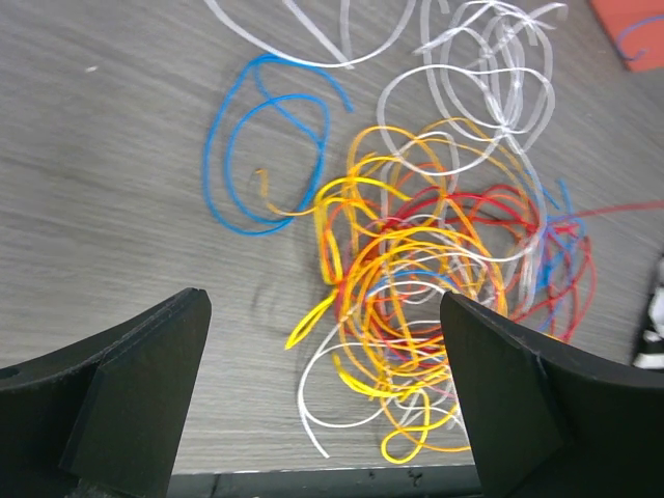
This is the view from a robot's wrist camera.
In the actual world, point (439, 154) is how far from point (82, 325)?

26.8 cm.

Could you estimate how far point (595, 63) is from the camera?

40.6 cm.

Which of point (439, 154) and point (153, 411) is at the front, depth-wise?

Point (153, 411).

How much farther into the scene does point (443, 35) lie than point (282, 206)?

4.4 cm.

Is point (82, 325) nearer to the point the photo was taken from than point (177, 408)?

No.

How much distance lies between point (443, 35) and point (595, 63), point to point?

20.7 cm.

